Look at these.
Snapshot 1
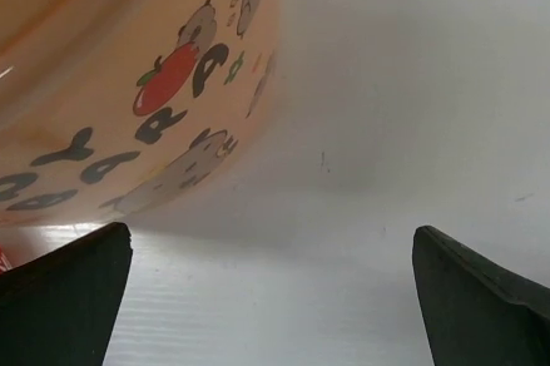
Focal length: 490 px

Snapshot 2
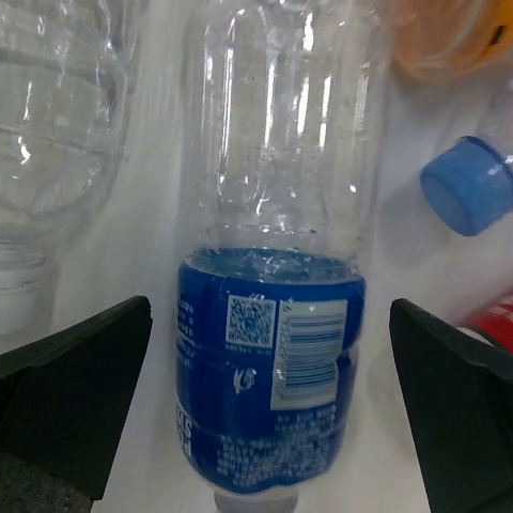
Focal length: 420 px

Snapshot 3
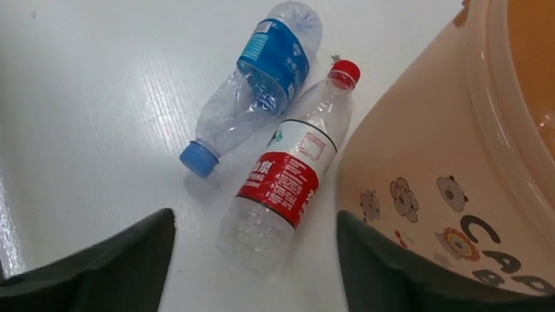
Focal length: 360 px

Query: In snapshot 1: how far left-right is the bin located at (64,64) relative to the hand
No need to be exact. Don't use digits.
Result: three centimetres to the left
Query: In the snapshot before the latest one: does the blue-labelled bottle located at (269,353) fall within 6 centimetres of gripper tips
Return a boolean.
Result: true
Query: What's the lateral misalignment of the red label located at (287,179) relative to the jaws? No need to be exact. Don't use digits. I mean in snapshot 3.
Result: two centimetres to the right
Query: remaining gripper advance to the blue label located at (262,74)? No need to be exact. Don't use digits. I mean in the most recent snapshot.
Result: twenty-one centimetres
